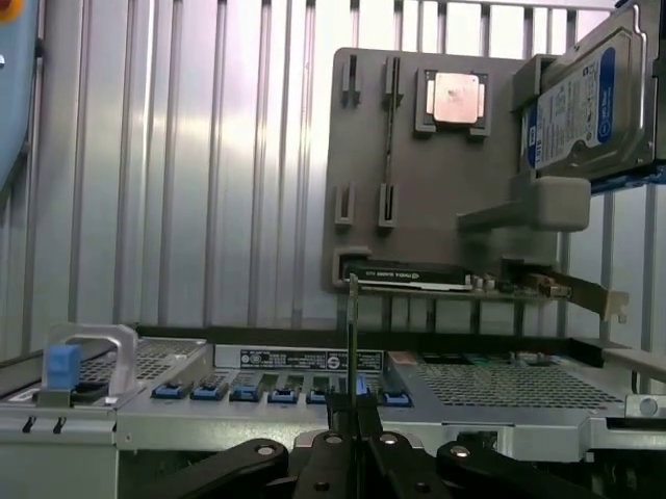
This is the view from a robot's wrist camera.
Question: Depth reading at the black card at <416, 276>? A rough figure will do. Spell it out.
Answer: two hundred eighty-five millimetres

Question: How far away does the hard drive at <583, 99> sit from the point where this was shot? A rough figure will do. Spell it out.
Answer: two hundred seventy-one millimetres

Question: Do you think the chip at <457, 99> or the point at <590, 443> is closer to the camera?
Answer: the point at <590, 443>

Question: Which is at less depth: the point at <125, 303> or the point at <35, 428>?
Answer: the point at <35, 428>

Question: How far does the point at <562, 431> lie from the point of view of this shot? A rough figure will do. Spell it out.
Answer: one hundred ninety-seven millimetres

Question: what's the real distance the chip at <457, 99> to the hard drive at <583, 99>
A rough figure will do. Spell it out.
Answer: one hundred one millimetres

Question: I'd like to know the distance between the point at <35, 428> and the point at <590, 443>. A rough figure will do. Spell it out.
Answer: two hundred seventy-seven millimetres

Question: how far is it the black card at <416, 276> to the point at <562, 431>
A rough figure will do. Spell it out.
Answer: one hundred twenty-six millimetres

